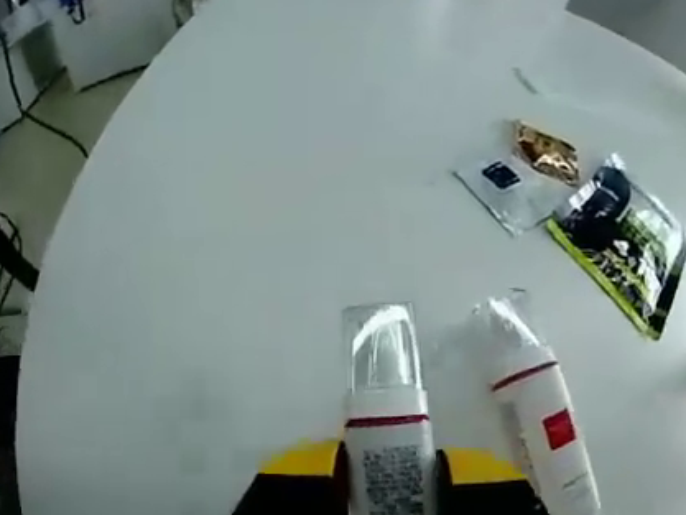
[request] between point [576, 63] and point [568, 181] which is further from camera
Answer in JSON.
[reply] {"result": "point [576, 63]"}
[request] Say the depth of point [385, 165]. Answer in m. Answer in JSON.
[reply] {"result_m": 0.23}
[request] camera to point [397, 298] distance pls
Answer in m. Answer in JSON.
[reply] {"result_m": 0.18}
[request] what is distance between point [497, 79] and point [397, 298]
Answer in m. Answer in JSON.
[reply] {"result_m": 0.29}
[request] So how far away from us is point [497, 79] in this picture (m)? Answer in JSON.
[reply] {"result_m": 0.31}
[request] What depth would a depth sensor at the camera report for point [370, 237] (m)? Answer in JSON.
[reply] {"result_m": 0.20}
